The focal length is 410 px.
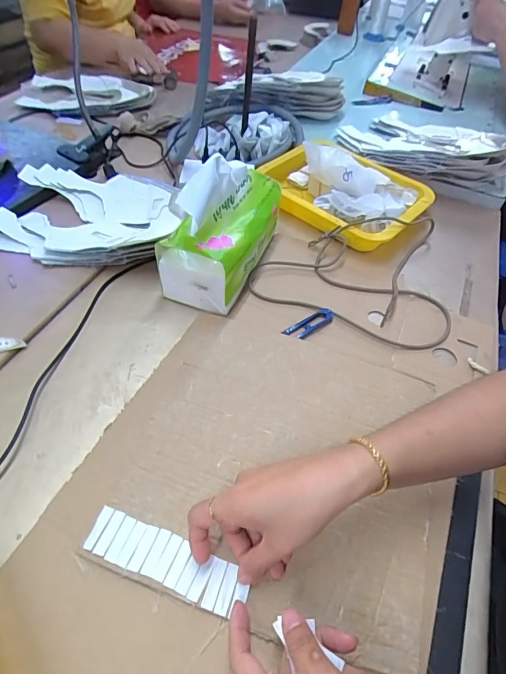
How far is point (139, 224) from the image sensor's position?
58.9 centimetres

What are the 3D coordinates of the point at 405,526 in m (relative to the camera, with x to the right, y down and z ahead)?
(0.137, 0.170, 0.364)

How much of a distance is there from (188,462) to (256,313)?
0.692ft

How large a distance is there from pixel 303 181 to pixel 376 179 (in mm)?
126

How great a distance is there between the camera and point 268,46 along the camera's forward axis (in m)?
1.134

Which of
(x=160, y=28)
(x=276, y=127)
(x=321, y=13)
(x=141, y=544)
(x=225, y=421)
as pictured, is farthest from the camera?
(x=321, y=13)

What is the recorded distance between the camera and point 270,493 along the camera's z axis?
11.69 inches

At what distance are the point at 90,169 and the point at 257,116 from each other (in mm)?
307

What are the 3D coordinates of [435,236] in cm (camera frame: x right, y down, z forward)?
(28.9, -15.9, 64.4)

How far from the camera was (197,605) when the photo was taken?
1.046 ft

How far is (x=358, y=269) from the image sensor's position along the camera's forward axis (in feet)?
1.947

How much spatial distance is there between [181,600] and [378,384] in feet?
0.946

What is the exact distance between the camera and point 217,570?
335 millimetres

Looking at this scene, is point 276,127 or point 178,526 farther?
point 276,127

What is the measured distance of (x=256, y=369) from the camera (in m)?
0.459

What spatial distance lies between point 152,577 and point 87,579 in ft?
0.170

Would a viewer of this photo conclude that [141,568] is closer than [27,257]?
Yes

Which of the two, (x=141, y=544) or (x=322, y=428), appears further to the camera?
(x=322, y=428)

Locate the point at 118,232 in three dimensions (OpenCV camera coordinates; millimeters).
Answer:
(-191, -147, 573)

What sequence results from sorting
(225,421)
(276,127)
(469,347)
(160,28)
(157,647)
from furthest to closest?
(160,28)
(276,127)
(469,347)
(225,421)
(157,647)

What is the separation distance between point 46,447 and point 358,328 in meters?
0.376

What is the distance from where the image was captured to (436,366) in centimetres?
48.7

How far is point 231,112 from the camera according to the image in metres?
0.828
